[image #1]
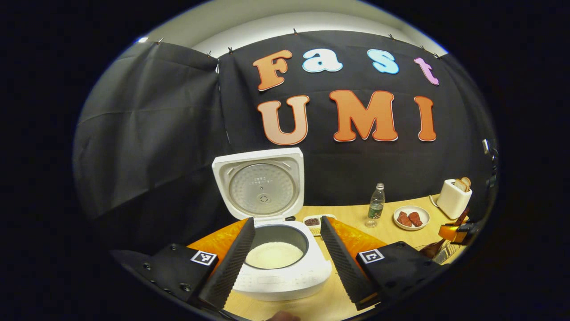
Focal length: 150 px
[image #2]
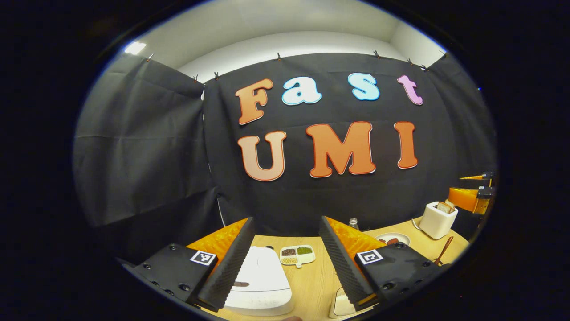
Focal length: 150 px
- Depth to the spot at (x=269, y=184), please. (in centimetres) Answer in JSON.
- {"value_cm": 89.1}
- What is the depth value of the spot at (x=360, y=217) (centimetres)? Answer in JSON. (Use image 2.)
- {"value_cm": 68.7}
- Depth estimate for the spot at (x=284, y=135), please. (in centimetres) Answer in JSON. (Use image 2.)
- {"value_cm": 82.6}
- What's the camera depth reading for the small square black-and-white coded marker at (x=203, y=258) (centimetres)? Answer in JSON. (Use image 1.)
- {"value_cm": 5.6}
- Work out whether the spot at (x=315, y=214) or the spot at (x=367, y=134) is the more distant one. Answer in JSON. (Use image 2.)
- {"value": "spot at (x=315, y=214)"}
